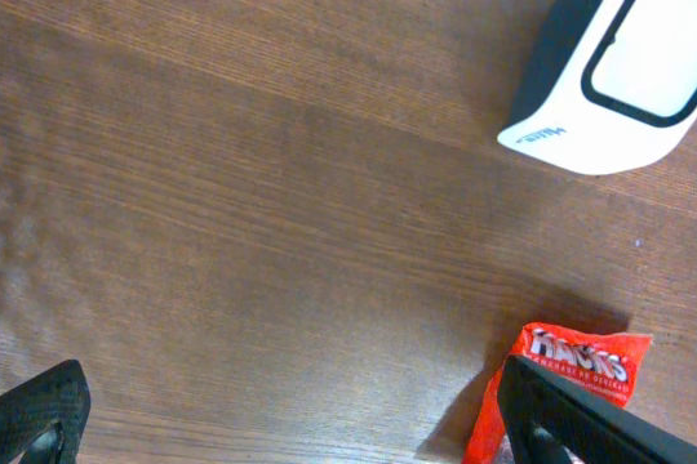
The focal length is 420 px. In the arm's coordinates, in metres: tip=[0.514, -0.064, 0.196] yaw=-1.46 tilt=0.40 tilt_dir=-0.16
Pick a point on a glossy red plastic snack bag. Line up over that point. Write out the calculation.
Glossy red plastic snack bag: at (595, 360)
Spot straight below the gripper: (262, 258)
Gap right in the image ≈ 0.241 m
Gap up in the image ≈ -0.073 m
Image right, in the arm's axes = (cos(yaw), sin(yaw)) = (cos(-1.46), sin(-1.46)) = (0.111, -0.994)
Image up, in the arm's axes = (-sin(yaw), cos(yaw)) = (0.994, 0.111)
Move = gap right × image right + gap up × image up = 0.241 × (0.111, -0.994) + (-0.073) × (0.994, 0.111) = (-0.046, -0.248) m
Target = tip + move = (0.514, -0.064) + (-0.046, -0.248) = (0.468, -0.312) m
Distance to move = √((-0.046)² + (-0.248)²) = 0.252 m
Lined up already (within 0.02 m)? 0.252 ≥ 0.02, so no
